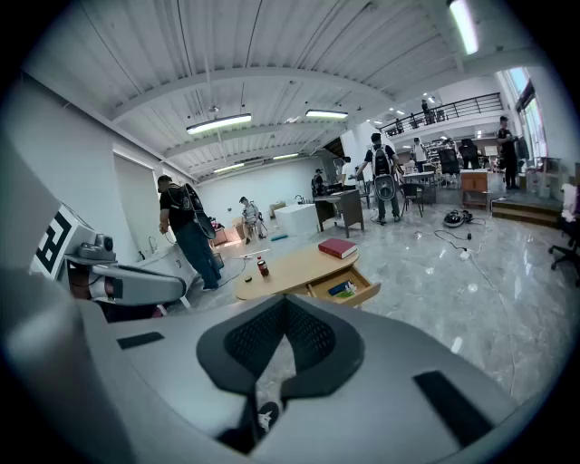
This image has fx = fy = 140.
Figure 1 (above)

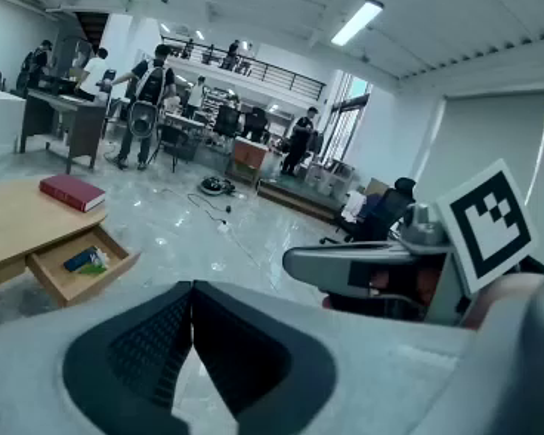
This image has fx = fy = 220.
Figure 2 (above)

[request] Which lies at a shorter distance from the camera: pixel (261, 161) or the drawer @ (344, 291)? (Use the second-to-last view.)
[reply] the drawer @ (344, 291)
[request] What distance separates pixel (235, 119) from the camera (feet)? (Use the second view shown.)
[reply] 13.7 feet
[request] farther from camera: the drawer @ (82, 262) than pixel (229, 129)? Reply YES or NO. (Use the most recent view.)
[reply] NO
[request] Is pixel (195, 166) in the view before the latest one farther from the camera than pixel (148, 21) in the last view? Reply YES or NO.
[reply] YES
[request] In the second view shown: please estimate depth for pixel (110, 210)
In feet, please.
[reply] 5.0 feet
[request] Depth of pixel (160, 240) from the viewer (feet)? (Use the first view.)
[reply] 6.5 feet
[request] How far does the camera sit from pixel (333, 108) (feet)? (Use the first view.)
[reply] 9.2 feet
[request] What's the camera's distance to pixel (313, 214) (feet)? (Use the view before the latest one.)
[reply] 10.6 feet
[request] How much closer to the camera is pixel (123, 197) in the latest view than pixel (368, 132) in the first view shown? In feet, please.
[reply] 6.4 feet
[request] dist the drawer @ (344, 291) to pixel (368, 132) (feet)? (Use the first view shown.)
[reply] 17.6 feet
